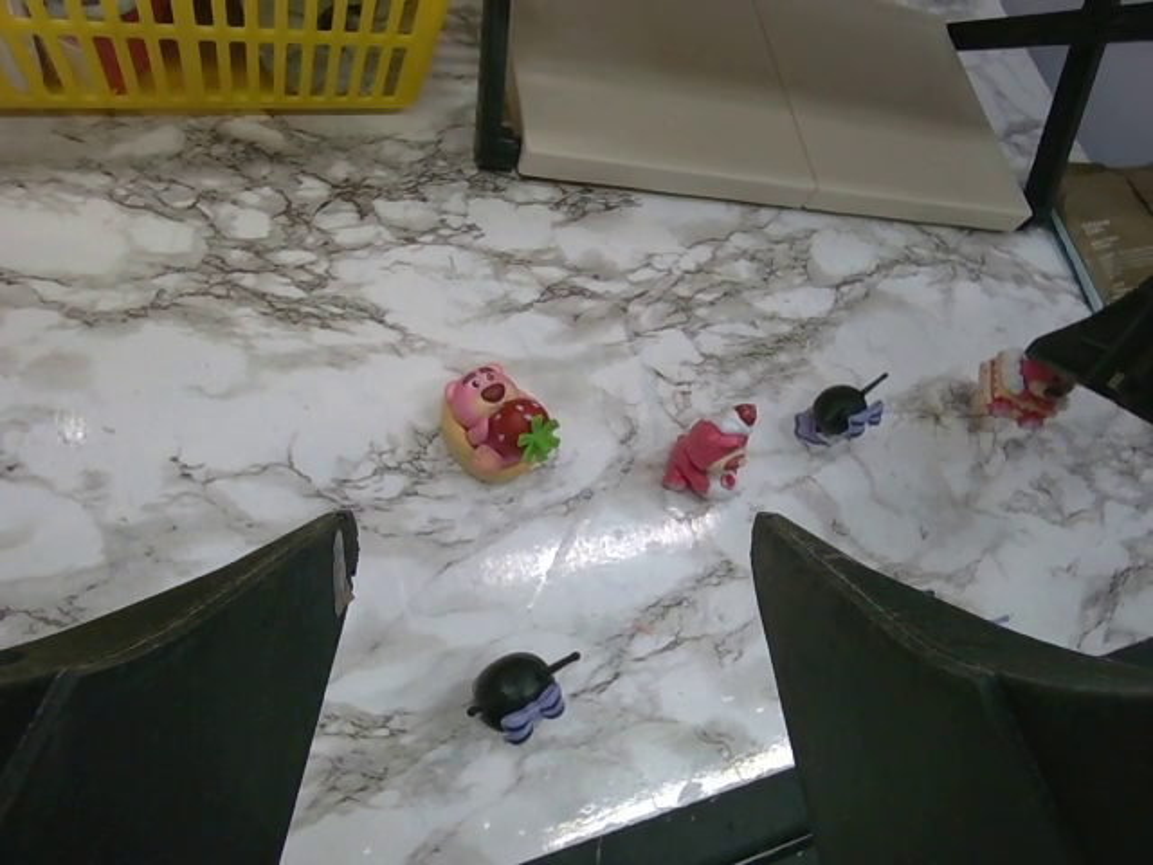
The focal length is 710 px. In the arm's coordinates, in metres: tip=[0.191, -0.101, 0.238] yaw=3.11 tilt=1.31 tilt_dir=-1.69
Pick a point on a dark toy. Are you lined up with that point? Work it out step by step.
Dark toy: pixel (519, 691)
Spot straight below the gripper: (424, 658)
Gap right in the image ≈ 0.036 m
Gap up in the image ≈ -0.018 m
Image right, in the arm's axes = (cos(yaw), sin(yaw)) = (cos(3.11), sin(3.11)) = (-1.000, 0.032)
Image up, in the arm's axes = (-sin(yaw), cos(yaw)) = (-0.032, -1.000)
Move = gap right × image right + gap up × image up = 0.036 × (-1.000, 0.032) + (-0.018) × (-0.032, -1.000) = (-0.035, 0.019) m
New position = tip + move = (0.191, -0.101) + (-0.035, 0.019) = (0.156, -0.082) m
Distance to move = √((-0.035)² + 0.019²) = 0.040 m
Lined up (within 0.02 m)? 0.040 ≥ 0.02, so no
